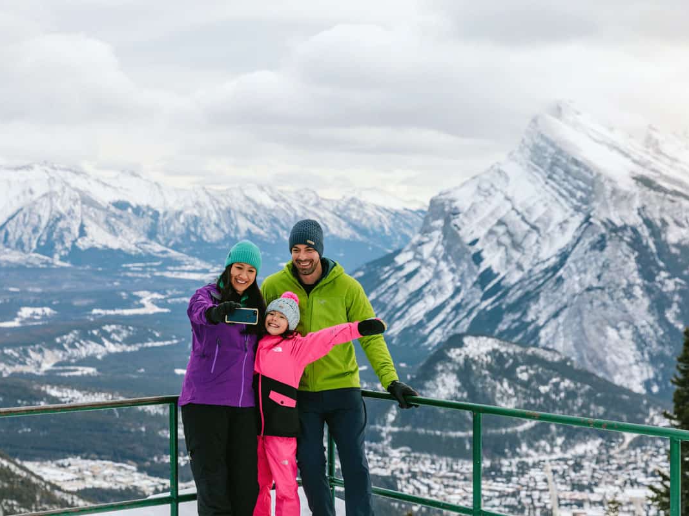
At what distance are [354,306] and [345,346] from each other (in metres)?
0.34

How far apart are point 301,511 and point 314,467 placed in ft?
7.44

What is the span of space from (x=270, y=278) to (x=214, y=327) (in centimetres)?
94

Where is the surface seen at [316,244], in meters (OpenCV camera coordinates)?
(-0.24, -0.12, 6.77)

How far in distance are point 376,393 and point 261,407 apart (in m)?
1.37

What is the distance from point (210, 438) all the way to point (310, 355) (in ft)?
3.30

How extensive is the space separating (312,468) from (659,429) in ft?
8.83

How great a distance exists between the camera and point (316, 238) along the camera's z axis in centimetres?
677

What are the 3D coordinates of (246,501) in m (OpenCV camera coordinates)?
(-0.76, 1.90, 6.27)

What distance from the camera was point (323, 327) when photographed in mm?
6670

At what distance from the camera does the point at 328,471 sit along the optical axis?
8.03 metres

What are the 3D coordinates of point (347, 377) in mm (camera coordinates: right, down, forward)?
(27, 993, 6661)

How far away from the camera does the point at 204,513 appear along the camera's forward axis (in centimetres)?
625

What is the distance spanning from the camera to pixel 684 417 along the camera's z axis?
165 ft

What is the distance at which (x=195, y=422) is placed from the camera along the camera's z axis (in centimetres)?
619

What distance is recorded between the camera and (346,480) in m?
6.74

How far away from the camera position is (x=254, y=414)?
20.6ft

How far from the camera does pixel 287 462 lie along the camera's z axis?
6436mm
